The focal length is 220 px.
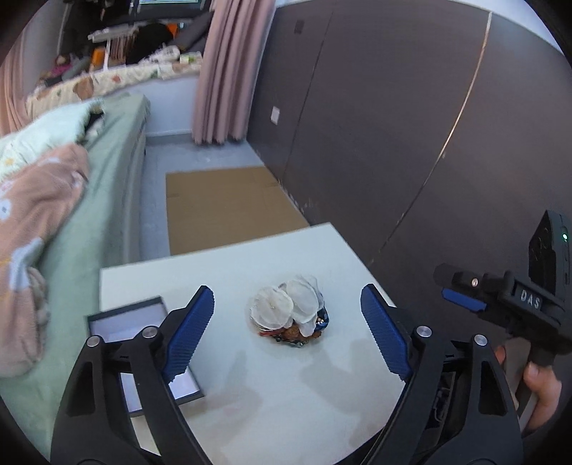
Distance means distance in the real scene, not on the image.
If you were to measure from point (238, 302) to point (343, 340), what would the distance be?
0.161 metres

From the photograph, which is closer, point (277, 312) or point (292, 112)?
point (277, 312)

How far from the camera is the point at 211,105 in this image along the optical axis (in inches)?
50.93

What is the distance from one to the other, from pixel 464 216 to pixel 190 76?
1744 mm

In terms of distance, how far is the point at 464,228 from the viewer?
0.476 m

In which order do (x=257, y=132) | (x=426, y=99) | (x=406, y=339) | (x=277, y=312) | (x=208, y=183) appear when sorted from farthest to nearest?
(x=257, y=132)
(x=208, y=183)
(x=426, y=99)
(x=277, y=312)
(x=406, y=339)

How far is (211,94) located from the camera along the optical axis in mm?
1240

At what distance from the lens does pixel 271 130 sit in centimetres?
136.4

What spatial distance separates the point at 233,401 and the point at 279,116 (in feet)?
4.538

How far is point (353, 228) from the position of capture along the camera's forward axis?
2.921 ft

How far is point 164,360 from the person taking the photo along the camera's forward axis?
0.197 ft

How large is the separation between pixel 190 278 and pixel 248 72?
4.997 ft

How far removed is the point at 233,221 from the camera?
105.0 centimetres

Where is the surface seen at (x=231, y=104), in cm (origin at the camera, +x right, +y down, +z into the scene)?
(-40.4, -92.9, 141.7)

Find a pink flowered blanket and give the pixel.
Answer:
[32,222]

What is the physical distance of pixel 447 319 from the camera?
532 mm

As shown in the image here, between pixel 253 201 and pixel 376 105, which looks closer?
pixel 376 105

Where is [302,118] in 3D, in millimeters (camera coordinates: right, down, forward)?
(89, -583, 1053)
